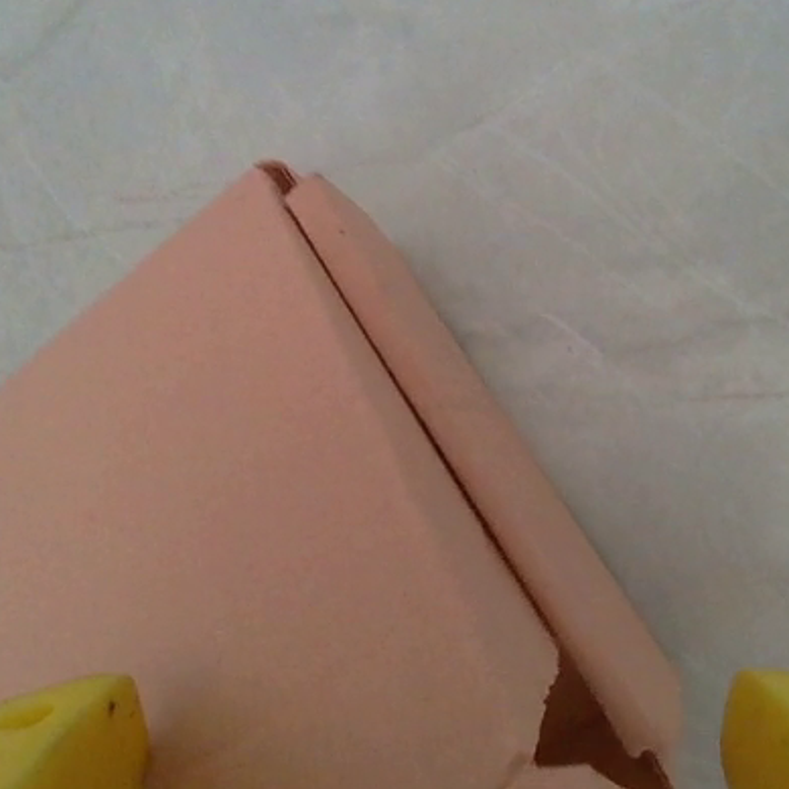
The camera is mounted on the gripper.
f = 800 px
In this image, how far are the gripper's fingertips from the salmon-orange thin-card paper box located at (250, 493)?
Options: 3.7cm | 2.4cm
3.7cm
